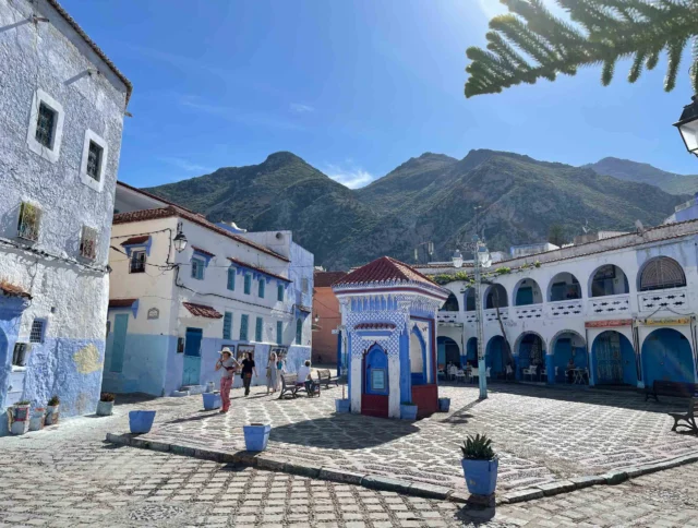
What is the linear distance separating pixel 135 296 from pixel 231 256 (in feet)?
15.2

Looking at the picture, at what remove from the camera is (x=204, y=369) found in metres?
18.7

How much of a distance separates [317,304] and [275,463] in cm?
3271

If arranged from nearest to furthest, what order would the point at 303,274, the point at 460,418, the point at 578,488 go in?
the point at 578,488 < the point at 460,418 < the point at 303,274

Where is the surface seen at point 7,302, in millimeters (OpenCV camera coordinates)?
(-6974, 790, 9430)

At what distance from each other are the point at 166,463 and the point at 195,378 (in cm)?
1121

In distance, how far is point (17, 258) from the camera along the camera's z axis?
1002 centimetres

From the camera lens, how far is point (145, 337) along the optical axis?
16969 mm

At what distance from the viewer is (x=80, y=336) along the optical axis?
39.7 feet

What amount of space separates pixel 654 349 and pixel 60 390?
75.3 ft

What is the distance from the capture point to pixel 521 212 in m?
76.7

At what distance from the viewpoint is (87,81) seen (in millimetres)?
12422

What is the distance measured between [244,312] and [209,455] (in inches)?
552

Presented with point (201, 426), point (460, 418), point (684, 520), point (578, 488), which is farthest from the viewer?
point (460, 418)

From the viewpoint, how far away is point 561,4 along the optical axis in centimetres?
172

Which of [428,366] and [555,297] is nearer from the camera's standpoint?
[428,366]

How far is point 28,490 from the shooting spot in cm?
591

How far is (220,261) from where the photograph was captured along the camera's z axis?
2003 centimetres

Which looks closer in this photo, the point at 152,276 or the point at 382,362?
the point at 382,362

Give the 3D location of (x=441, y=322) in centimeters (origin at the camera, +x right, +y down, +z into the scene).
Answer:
(577, 365, 2895)

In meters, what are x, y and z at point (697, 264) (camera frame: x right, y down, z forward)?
(13.67, 0.02, 18.14)

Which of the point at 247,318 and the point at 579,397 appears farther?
the point at 247,318

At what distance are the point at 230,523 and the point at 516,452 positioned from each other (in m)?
5.70
